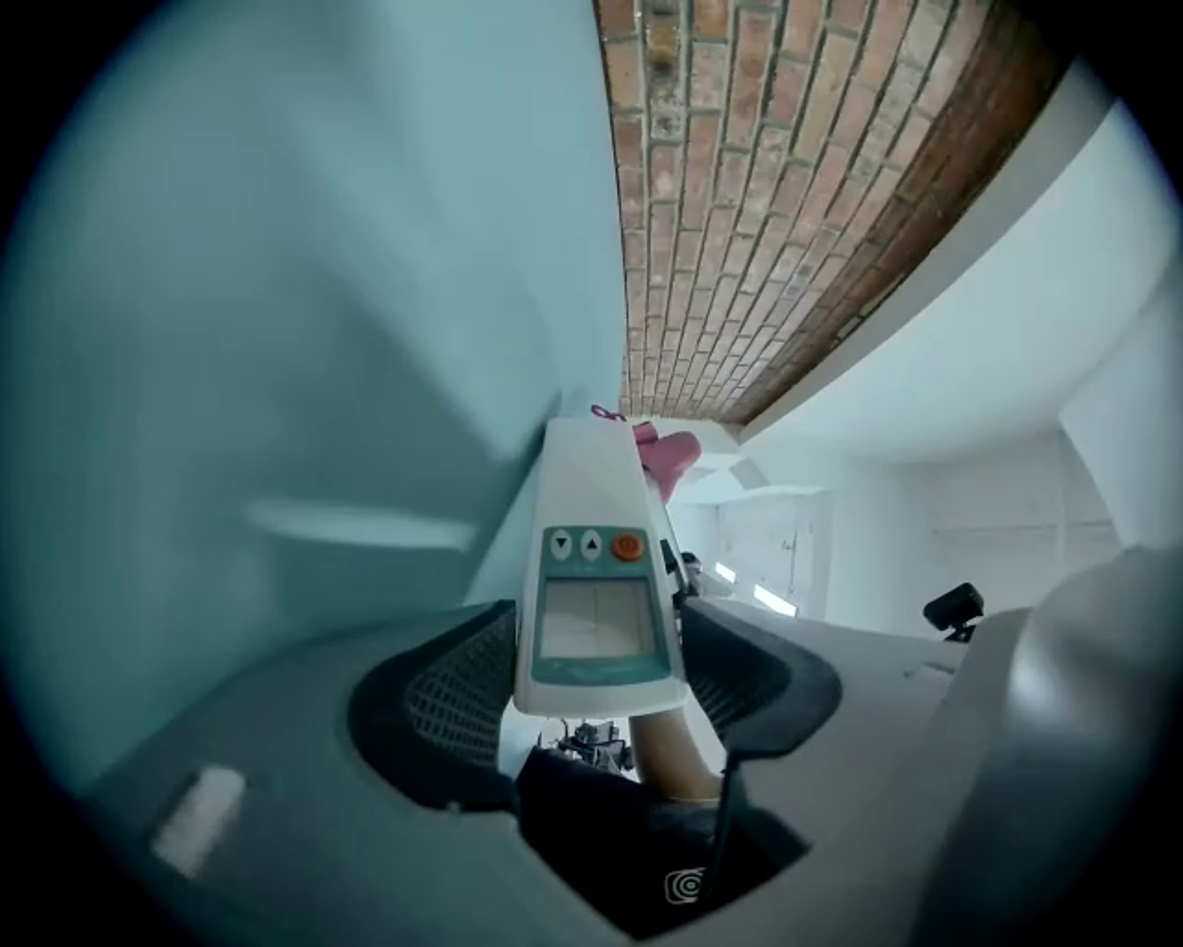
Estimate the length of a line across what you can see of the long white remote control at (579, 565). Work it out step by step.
Physical size ~ 4.8 cm
Edges: (527, 564), (664, 568)
Apparent size = sqrt((664 - 527)**2 + (568 - 564)**2) = 137 px
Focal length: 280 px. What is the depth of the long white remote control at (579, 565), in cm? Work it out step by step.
Depth = focal length * physical size / apparent size = 280 * 4.8 / 137 = 9.8 cm
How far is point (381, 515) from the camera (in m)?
0.07
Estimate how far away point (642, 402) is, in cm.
139.3
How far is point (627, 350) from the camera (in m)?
0.94
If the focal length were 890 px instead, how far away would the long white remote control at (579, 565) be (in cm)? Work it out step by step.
Depth = focal length * physical size / apparent size = 890 * 4.8 / 137 = 31.2 cm
